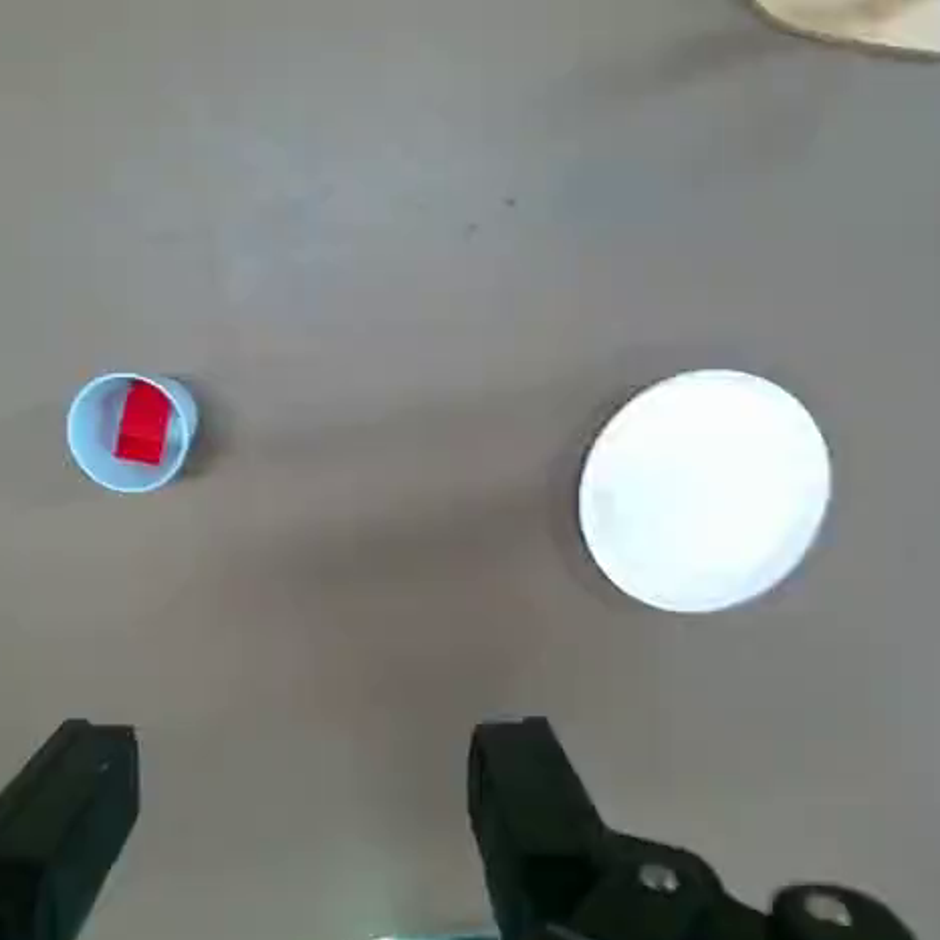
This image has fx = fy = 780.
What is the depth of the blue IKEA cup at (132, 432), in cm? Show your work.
Real span ≈ 8.1 cm
Edges: (132, 374), (132, 493)
Span in the image = 493 − 374 = 119 px
Distance from the camera = focal length × real span / span in the image = 780 × 8.1 / 119 = 53.1 cm
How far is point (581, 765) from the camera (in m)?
0.650
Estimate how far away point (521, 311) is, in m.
0.558
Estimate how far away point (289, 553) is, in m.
0.604
